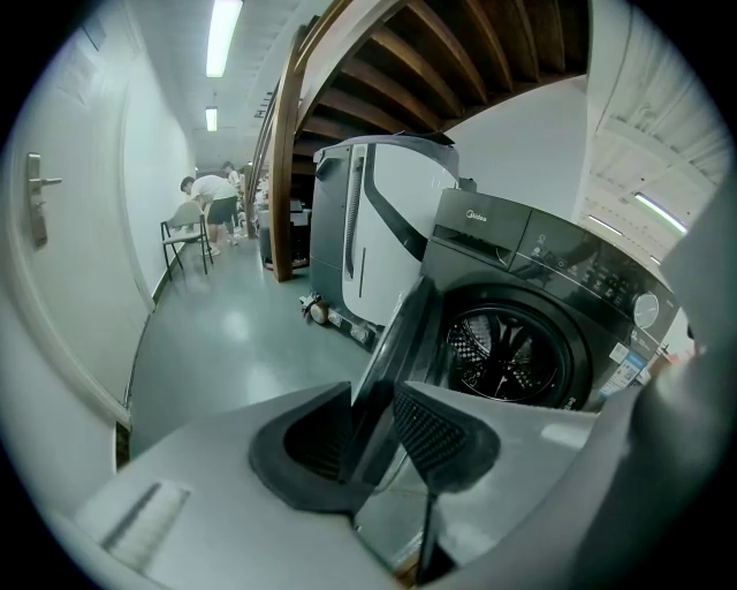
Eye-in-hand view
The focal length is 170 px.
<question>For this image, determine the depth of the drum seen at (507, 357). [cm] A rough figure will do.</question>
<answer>68</answer>
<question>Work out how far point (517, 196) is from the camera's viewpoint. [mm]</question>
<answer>1039</answer>
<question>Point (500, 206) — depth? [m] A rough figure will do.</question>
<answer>0.27</answer>
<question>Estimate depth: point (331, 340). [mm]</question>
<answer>1018</answer>
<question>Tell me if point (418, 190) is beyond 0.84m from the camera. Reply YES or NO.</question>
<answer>NO</answer>
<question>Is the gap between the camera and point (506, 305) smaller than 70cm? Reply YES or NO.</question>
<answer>YES</answer>
